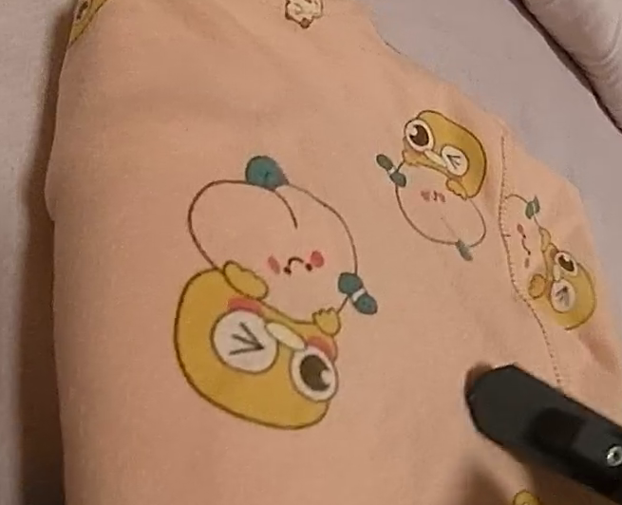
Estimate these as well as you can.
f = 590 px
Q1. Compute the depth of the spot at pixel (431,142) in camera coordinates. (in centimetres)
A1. 15.7 cm

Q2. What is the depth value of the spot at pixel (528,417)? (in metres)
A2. 0.120 m

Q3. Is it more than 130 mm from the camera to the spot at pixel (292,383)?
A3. No

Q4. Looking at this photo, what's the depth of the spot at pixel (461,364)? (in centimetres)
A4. 12.3 cm

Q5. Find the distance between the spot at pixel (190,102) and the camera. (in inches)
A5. 3.8 in

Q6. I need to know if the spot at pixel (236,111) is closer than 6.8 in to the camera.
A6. Yes

